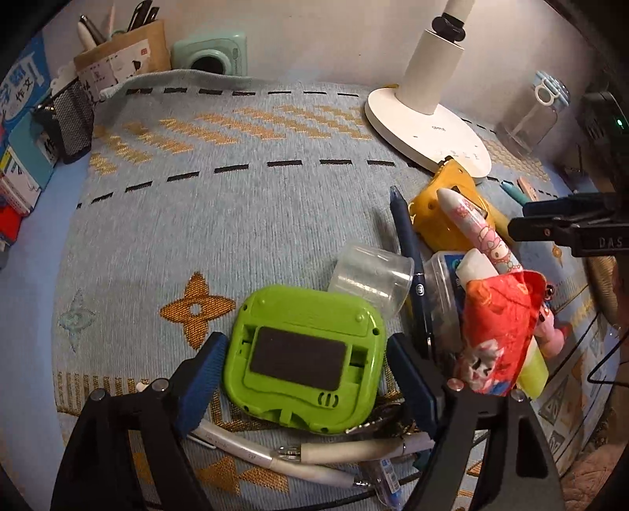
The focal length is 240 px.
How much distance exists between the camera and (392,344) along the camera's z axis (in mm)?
100

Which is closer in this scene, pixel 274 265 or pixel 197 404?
pixel 197 404

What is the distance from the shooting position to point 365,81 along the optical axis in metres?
0.233

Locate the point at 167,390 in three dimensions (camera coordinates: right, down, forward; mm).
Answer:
(-48, 41, 65)

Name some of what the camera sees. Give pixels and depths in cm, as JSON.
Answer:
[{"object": "green gadget", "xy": [303, 358], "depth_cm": 9.4}, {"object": "patterned cloth", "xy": [244, 220], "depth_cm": 14.7}]

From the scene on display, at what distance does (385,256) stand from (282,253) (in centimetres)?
5.9

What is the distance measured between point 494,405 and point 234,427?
0.385ft

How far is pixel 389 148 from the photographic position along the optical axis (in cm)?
19.3

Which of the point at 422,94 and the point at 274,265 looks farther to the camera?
the point at 422,94

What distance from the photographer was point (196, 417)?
69mm

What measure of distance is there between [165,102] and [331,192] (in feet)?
0.622

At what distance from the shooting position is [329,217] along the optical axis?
0.155 meters

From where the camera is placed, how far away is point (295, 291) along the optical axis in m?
0.107

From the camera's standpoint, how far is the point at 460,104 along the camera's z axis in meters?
0.255

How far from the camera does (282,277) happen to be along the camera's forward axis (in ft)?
0.445

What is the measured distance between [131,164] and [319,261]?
0.188 meters

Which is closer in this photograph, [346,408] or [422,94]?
[346,408]

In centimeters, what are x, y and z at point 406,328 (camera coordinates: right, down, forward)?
(5.8, 3.4, 13.2)
